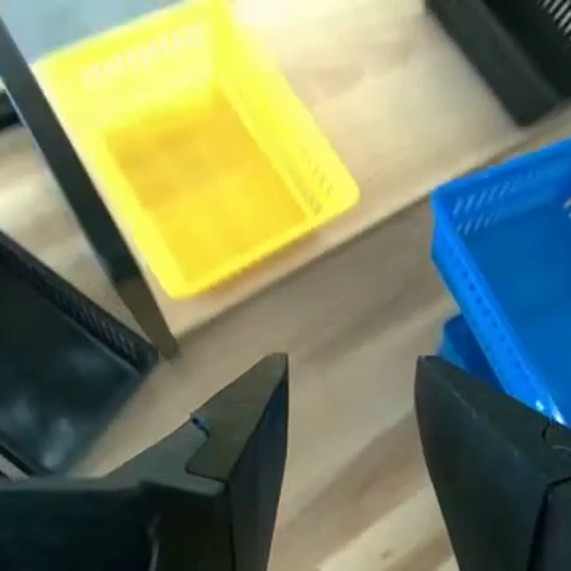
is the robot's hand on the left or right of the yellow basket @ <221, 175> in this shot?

Right.

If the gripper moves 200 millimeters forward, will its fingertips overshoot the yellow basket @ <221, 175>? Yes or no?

No.

